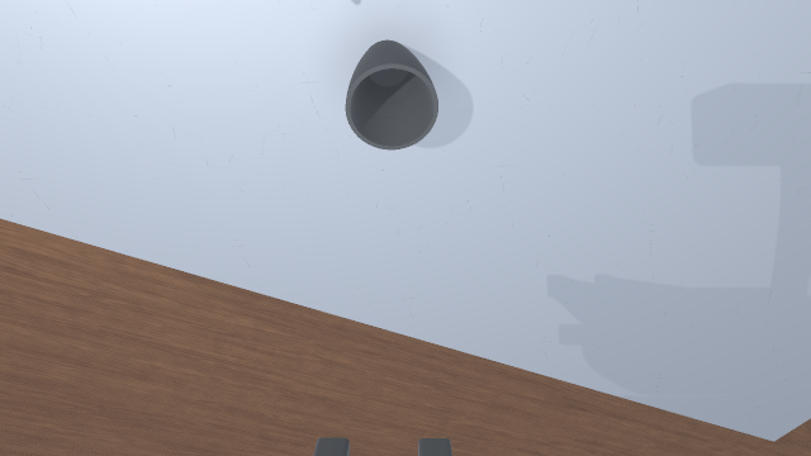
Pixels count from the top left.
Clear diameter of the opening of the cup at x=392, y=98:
2.1 inches
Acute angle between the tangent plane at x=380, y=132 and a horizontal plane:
85 degrees
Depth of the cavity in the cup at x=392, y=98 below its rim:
2.8 inches
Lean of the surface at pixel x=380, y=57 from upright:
5 degrees
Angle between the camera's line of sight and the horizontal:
52 degrees
